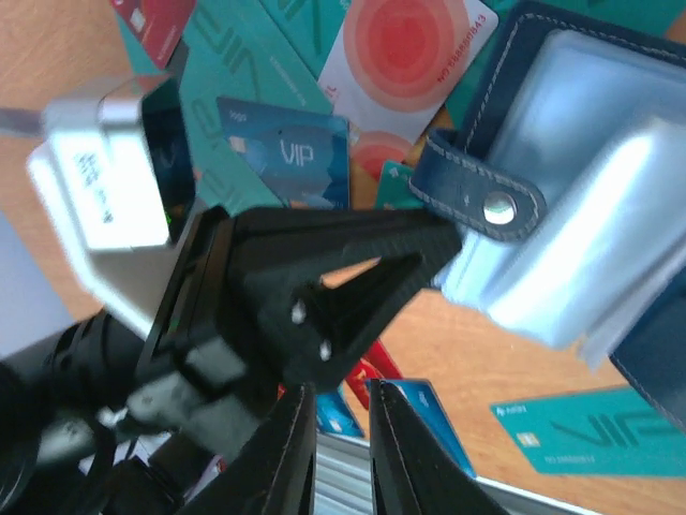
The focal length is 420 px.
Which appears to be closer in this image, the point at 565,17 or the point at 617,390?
the point at 565,17

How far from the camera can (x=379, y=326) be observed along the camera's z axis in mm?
158

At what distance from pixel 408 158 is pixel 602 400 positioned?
0.479 ft

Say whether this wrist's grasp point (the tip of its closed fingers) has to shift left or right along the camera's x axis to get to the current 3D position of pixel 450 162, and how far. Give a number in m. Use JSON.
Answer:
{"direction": "right", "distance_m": 0.033}

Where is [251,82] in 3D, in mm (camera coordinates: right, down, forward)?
(-46, -88, 216)

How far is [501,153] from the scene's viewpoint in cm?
13.9

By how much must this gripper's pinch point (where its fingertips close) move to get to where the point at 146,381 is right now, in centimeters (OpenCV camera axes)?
(-5.6, 0.2, 2.4)

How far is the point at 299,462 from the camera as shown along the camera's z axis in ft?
0.242

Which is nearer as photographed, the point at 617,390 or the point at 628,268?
the point at 628,268

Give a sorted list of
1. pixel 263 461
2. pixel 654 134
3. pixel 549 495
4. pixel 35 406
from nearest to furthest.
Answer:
1. pixel 263 461
2. pixel 654 134
3. pixel 35 406
4. pixel 549 495

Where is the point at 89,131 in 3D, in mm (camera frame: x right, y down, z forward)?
(-63, -31, 106)

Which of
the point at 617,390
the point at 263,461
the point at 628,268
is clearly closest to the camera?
the point at 263,461

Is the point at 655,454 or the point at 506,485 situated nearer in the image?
the point at 655,454

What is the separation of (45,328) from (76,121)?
0.701m

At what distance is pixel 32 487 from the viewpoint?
174mm

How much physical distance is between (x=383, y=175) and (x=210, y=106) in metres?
0.113

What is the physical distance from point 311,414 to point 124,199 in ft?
0.256

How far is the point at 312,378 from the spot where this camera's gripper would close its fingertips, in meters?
0.063

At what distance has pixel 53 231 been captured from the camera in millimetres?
496

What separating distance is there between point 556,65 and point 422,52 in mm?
57

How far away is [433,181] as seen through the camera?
13.3cm

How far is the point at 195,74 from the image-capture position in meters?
0.235

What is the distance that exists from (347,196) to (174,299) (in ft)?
0.354

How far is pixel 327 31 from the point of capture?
0.590 feet

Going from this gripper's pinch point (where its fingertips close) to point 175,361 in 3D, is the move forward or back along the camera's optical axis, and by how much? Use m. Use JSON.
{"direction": "forward", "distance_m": 0.023}

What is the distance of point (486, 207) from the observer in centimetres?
12.8

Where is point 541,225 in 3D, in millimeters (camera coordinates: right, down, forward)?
(62, -9, 129)
